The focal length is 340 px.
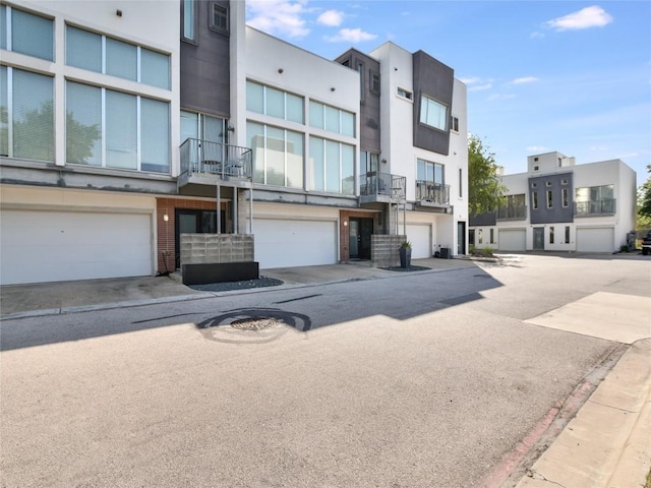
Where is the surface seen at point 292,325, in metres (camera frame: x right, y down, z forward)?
(-0.62, 1.52, 6.26)

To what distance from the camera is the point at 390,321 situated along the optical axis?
6.54 m

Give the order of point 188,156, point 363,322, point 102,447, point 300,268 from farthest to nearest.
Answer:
point 300,268, point 188,156, point 363,322, point 102,447

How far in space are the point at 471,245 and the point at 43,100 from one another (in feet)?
120

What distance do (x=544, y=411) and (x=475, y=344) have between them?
6.30 feet

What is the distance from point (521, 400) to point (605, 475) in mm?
1112

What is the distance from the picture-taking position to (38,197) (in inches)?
428

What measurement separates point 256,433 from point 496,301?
7.40 metres

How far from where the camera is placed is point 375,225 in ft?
65.4

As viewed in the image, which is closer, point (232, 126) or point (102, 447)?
point (102, 447)

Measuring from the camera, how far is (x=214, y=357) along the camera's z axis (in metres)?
4.67

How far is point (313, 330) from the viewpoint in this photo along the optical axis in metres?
5.93

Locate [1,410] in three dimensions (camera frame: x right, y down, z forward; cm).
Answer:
(-315, 162, 327)

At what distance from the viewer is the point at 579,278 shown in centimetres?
1280

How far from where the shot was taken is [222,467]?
2.49 metres

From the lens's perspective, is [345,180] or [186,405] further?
[345,180]

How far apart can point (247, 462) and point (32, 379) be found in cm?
319

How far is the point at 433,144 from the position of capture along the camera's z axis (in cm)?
2191

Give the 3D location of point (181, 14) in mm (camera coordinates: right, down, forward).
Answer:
(-5470, -8718, 12781)

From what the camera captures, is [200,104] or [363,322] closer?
[363,322]

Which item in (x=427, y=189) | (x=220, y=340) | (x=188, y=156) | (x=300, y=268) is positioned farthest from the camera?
(x=427, y=189)

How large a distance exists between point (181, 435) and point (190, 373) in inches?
52.3

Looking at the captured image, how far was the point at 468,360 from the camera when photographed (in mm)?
4613
